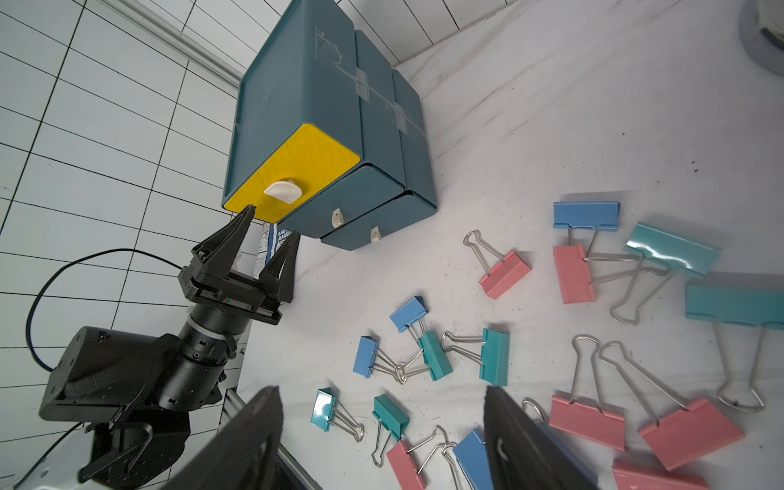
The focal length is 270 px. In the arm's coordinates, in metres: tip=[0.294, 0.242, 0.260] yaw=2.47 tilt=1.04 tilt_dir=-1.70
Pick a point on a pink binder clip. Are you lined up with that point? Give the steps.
Pink binder clip: at (578, 419)
Spot straight below the gripper: (548, 376)
Gap right in the picture ~ 0.019 m
Gap up in the picture ~ -0.031 m
Picture right, in the arm's axes = (cos(yaw), sin(yaw)) = (cos(2.47), sin(2.47)) = (-0.783, 0.622)
Picture up, in the arm's axes = (-sin(yaw), cos(yaw)) = (-0.622, -0.783)
Move = gap right * picture right + gap up * picture up = 0.019 * (-0.783, 0.622) + (-0.031) * (-0.622, -0.783) = (0.004, 0.036) m
Goal = tip + move = (0.294, 0.242) + (0.004, 0.036) = (0.298, 0.278) m
Distance to move = sqrt(0.004**2 + 0.036**2) = 0.036 m
Lined up (within 0.02 m)? 0.036 >= 0.02, so no
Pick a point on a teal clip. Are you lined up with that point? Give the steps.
Teal clip: at (494, 358)
Spot straight below the gripper: (548, 376)
Gap right in the picture ~ -0.045 m
Gap up in the picture ~ 0.015 m
Picture right, in the arm's axes = (cos(yaw), sin(yaw)) = (cos(2.47), sin(2.47)) = (-0.783, 0.622)
Picture up, in the arm's axes = (-sin(yaw), cos(yaw)) = (-0.622, -0.783)
Move = gap right * picture right + gap up * picture up = -0.045 * (-0.783, 0.622) + 0.015 * (-0.622, -0.783) = (0.026, -0.040) m
Goal = tip + move = (0.294, 0.242) + (0.026, -0.040) = (0.320, 0.202) m
Distance to move = sqrt(0.026**2 + (-0.040)**2) = 0.048 m
Lined up (within 0.02 m)? 0.048 >= 0.02, so no
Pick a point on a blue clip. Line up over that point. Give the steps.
Blue clip: at (469, 451)
Spot straight below the gripper: (548, 376)
Gap right in the picture ~ -0.083 m
Gap up in the picture ~ -0.070 m
Picture right, in the arm's axes = (cos(yaw), sin(yaw)) = (cos(2.47), sin(2.47)) = (-0.783, 0.622)
Picture up, in the arm's axes = (-sin(yaw), cos(yaw)) = (-0.622, -0.783)
Move = gap right * picture right + gap up * picture up = -0.083 * (-0.783, 0.622) + (-0.070) * (-0.622, -0.783) = (0.109, 0.003) m
Goal = tip + move = (0.294, 0.242) + (0.109, 0.003) = (0.403, 0.245) m
Distance to move = sqrt(0.109**2 + 0.003**2) = 0.109 m
Already lined up (within 0.02 m)? 0.109 >= 0.02, so no
